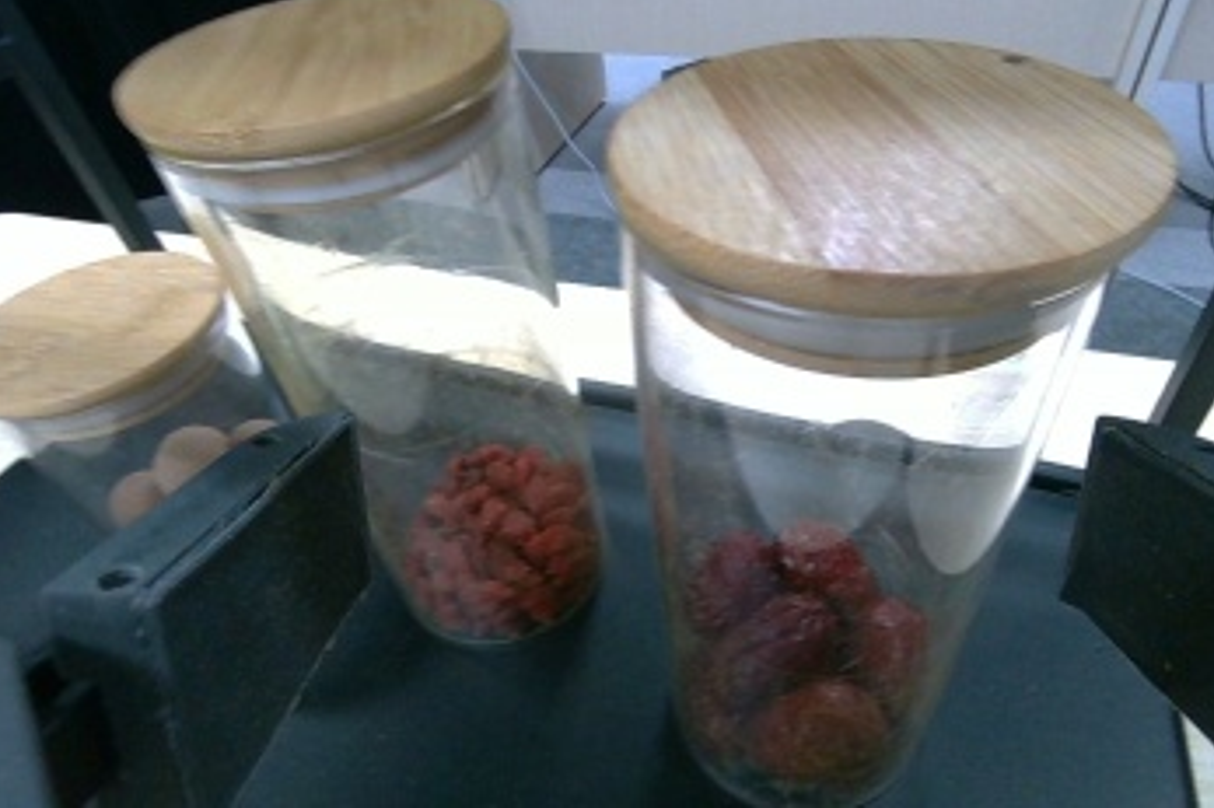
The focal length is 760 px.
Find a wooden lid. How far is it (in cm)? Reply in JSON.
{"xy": [330, 68], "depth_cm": 12.6}
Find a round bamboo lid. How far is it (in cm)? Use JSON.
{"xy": [862, 176], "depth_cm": 8.8}
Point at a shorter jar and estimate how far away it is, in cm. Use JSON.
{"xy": [106, 362], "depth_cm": 18.9}
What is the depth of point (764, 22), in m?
1.383
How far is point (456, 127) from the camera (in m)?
0.125
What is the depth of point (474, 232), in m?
0.139
